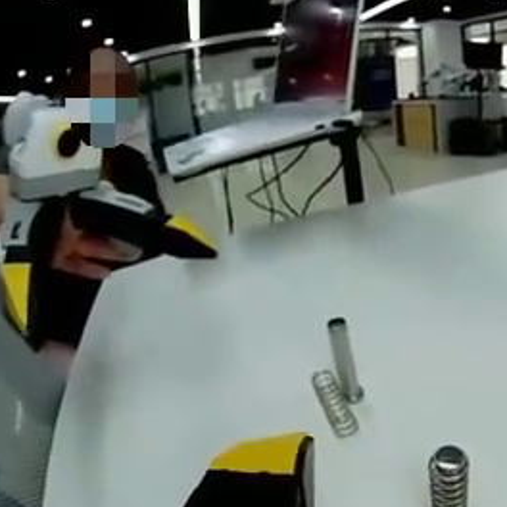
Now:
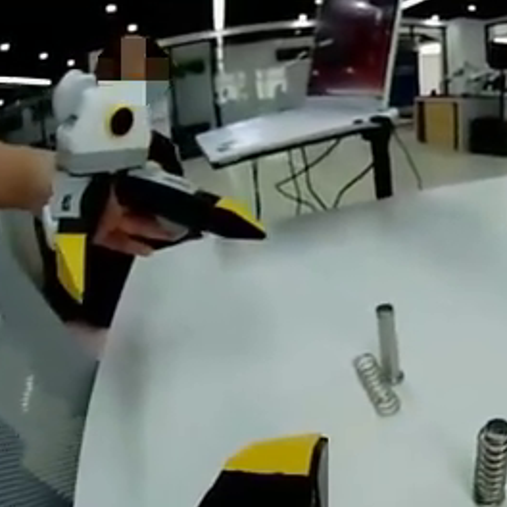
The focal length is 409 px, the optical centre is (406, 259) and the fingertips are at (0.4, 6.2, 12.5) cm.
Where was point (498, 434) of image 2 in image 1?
[449, 464]
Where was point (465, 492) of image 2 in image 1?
out of view
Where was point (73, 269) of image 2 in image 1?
[17, 300]
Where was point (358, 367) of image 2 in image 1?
[316, 384]
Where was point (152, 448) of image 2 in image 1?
[114, 469]
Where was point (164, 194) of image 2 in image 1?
[116, 215]
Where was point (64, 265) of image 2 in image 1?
[8, 296]
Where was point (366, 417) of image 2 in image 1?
[327, 436]
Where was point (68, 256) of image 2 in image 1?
[11, 287]
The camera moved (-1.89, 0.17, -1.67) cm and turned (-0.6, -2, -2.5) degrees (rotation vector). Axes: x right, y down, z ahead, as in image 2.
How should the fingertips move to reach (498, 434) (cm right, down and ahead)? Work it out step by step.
Match in image 1: (449, 464)
Lens distortion: too large to triangulate
Estimated depth ≈ 15.9 cm
Right of the camera ≈ 3.9 cm
Down from the camera ≈ 7.5 cm
Offset = (right, down, depth) - fingertips = (3.9, 7.5, 15.9) - (0.4, 6.2, 12.5) = (3.5, 1.3, 3.4) cm
If I closed now, would that point be between the fingertips? no
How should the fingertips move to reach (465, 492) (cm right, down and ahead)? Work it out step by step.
Match in image 1: out of view, so can't triangulate
Estimated depth ≈ 18.6 cm
Right of the camera ≈ 3.1 cm
Down from the camera ≈ 12.2 cm
Offset = (right, down, depth) - fingertips = (3.1, 12.2, 18.6) - (0.4, 6.2, 12.5) = (2.7, 6.0, 6.1) cm
If I closed now, would that point be between the fingertips? no
